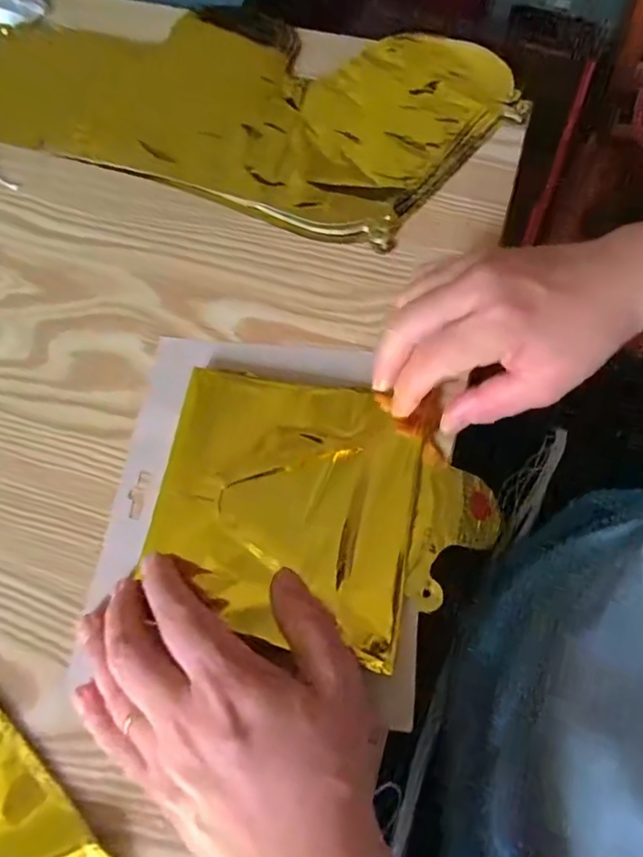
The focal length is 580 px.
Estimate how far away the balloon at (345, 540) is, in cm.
30.6
